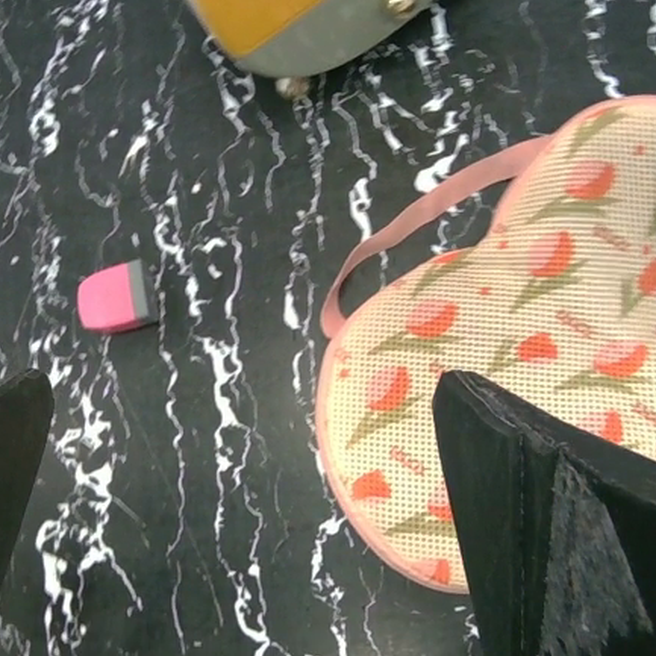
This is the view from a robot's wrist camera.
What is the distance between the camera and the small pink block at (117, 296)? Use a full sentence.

The small pink block at (117, 296) appears at a camera distance of 45.5 centimetres.

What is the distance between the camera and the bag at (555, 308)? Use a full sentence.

The bag at (555, 308) appears at a camera distance of 36.1 centimetres.

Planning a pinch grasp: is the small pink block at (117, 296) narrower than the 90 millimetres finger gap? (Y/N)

Y.

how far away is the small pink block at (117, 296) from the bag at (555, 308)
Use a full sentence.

The real-world distance between the bag at (555, 308) and the small pink block at (117, 296) is approximately 28.0 centimetres.

